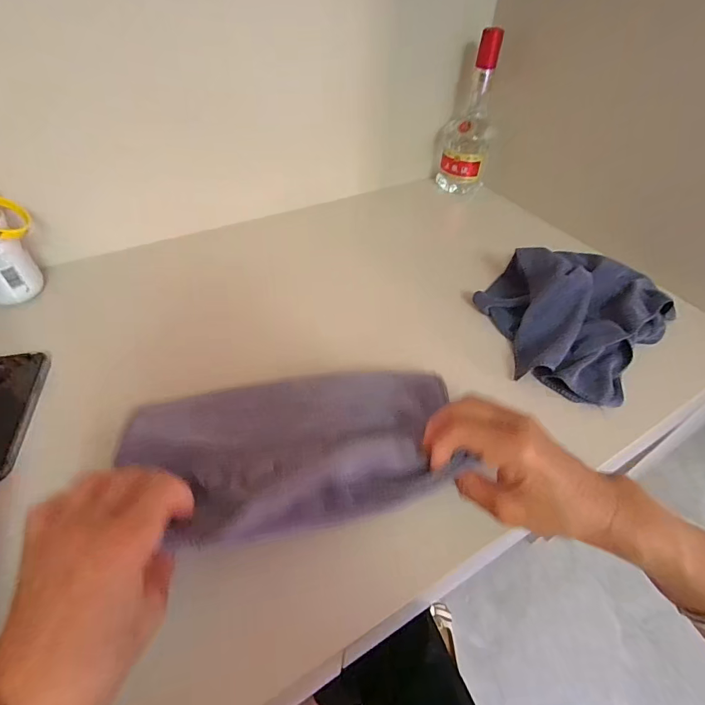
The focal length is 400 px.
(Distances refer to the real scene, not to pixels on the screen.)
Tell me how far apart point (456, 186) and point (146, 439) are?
692 millimetres

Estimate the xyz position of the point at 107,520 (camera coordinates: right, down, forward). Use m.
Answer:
(-0.132, 0.091, 0.215)

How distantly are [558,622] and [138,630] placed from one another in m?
1.046

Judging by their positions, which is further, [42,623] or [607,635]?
[607,635]

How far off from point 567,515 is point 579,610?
3.038 feet

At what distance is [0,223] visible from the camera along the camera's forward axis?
44.6 cm

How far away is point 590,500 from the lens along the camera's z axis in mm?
257

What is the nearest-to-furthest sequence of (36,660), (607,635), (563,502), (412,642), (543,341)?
1. (36,660)
2. (563,502)
3. (543,341)
4. (412,642)
5. (607,635)

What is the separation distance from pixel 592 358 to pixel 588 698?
86.0cm

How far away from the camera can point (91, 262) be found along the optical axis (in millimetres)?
649

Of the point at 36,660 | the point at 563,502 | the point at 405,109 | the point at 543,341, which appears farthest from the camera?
the point at 405,109

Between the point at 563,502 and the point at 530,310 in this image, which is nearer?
the point at 563,502

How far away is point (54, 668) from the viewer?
175mm

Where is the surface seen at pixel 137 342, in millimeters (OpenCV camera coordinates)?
(-395, -18, 733)

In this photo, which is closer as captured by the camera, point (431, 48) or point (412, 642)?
point (412, 642)

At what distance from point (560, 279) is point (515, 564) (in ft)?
2.657

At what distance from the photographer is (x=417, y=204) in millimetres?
787

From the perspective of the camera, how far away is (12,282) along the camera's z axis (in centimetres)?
47.0

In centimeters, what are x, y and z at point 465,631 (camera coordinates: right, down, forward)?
(25.3, 62.4, 89.1)

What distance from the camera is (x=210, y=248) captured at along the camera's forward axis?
791 millimetres

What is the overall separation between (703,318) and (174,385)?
0.867 metres

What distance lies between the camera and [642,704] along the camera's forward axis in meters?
0.823

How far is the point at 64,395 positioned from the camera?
641mm
